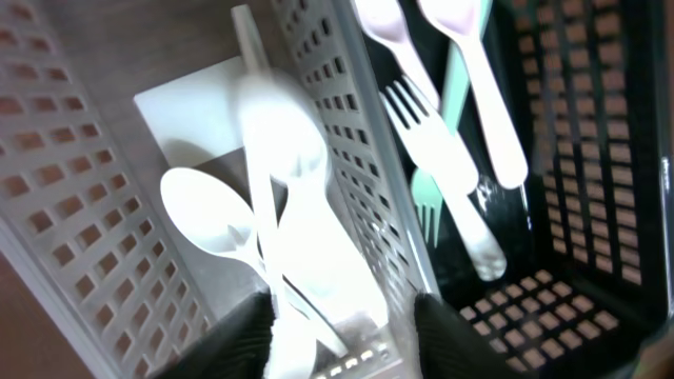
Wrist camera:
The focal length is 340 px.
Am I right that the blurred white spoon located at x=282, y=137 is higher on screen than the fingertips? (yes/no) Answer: Yes.
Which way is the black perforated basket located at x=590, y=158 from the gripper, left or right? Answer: Right.
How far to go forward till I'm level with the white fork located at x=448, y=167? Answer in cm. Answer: Around 11.8 cm to go.
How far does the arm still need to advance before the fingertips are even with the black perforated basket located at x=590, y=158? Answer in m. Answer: Roughly 0.103 m ahead of the tips.
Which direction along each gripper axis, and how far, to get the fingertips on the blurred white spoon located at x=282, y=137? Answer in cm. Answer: The gripper should go 2.8 cm left, 2.1 cm up and 9.5 cm forward.
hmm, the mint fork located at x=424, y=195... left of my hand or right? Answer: Should be right.
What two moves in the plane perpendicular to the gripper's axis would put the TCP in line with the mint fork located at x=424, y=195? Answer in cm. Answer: Aligning the claw with the mint fork located at x=424, y=195 in the gripper frame takes 5.2 cm right and 2.1 cm down.
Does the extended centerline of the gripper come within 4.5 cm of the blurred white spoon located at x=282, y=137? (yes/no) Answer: Yes.
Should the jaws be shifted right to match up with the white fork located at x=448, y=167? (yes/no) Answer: Yes.
